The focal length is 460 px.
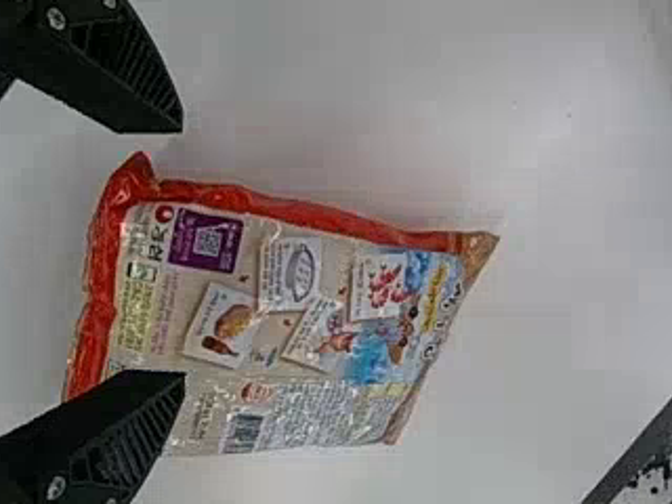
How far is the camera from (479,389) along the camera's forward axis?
0.374 meters

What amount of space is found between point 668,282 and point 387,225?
0.298 meters

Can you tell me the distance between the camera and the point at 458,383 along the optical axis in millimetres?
365

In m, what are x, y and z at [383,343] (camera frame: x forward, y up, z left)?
(0.307, -0.062, -0.032)

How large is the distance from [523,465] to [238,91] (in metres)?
0.409

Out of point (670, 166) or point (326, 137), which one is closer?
point (326, 137)

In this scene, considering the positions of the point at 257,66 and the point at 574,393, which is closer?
the point at 257,66

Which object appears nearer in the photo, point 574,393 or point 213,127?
point 213,127

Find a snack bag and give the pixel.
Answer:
(309, 316)

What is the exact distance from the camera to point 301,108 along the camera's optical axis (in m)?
0.258

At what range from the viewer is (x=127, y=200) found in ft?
0.786

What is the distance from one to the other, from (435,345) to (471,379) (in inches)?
2.47

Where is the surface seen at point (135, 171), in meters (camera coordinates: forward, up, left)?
(0.240, 0.042, 0.104)

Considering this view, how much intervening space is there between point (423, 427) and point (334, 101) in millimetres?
262

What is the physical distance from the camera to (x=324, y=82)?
0.843ft

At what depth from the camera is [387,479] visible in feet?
1.230

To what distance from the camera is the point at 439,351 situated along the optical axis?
341mm

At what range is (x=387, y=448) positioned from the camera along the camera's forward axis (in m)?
0.364
